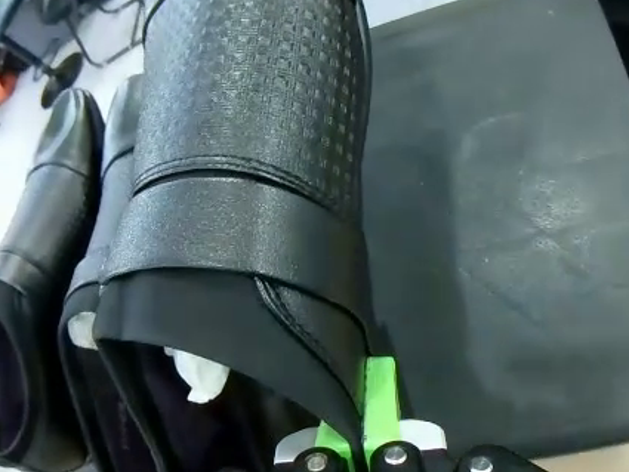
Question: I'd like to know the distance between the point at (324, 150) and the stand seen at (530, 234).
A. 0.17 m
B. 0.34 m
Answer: A

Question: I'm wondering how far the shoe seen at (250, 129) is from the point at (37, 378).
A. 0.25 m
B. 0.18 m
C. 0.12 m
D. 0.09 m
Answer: A

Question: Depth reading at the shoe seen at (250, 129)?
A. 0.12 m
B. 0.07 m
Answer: A

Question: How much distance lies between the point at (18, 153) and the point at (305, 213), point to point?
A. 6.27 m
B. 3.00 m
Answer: B

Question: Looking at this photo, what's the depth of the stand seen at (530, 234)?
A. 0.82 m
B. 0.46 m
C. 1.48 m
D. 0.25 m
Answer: D

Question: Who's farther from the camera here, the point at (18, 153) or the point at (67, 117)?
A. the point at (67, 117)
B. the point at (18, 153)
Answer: B

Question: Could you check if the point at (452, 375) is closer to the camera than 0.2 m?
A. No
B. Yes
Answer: A

